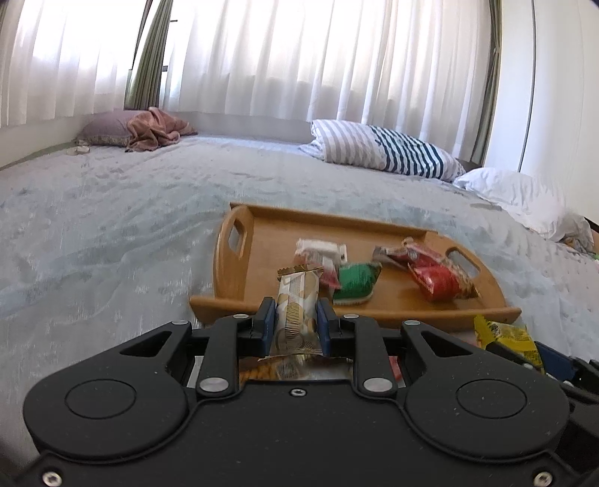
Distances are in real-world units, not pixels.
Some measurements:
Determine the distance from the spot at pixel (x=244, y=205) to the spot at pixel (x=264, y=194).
14.7 cm.
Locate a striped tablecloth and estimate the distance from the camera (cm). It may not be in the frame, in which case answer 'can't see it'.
can't see it
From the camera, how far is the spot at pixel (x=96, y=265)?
24.1 cm.
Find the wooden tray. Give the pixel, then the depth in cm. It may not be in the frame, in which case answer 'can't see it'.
(x=396, y=313), 23.7 cm
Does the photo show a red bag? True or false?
True.
